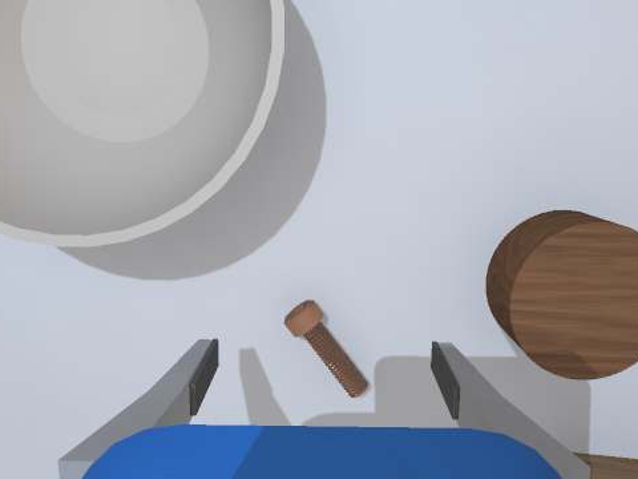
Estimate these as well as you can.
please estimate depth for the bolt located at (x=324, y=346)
18 cm
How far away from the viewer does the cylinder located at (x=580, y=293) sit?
17 cm
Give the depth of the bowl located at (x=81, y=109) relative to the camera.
17 cm
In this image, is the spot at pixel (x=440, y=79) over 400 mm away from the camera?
No
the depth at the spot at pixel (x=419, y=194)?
19 cm
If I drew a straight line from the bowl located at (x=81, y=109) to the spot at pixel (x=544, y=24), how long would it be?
15 cm
